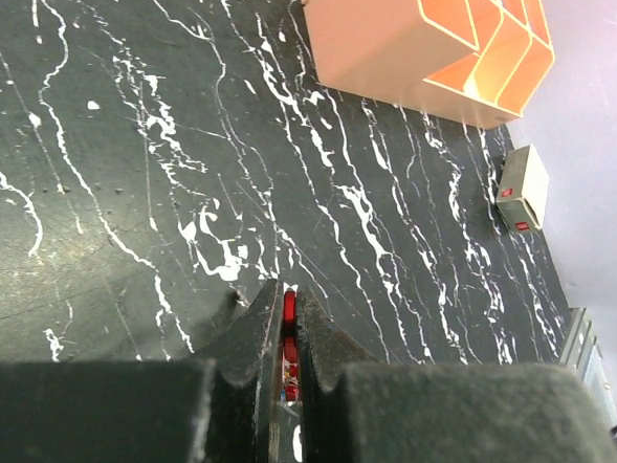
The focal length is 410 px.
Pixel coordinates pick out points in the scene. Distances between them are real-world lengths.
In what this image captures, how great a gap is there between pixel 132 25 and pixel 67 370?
0.23 meters

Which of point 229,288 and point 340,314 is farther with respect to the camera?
point 340,314

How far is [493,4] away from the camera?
0.36 meters

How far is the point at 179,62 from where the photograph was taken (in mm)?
228

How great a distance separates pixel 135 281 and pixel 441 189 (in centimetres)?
32.1

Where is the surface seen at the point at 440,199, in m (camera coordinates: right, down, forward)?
(0.130, -0.031, 0.410)

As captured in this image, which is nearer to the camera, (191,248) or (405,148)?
(191,248)

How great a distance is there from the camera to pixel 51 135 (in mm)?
173

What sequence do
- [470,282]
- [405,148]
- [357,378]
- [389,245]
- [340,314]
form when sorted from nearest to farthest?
[357,378], [340,314], [389,245], [405,148], [470,282]

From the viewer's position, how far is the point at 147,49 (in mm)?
215

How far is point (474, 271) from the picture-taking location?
0.43 m

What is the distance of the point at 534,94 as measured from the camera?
595mm

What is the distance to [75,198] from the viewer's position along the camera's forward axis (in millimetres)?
174

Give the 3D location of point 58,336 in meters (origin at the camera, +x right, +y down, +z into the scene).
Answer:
(-0.100, 0.042, 0.158)

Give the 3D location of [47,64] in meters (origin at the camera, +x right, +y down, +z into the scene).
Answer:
(-0.115, -0.074, 0.178)

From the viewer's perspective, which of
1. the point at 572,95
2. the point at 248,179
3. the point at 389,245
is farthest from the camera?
the point at 572,95

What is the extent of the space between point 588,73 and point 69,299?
2.135ft

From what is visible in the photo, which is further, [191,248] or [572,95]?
[572,95]

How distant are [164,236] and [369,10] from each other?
20.1cm

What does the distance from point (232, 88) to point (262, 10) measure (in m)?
0.08

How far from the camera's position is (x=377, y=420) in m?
0.03

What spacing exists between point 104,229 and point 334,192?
0.16 metres

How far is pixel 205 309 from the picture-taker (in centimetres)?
20.6
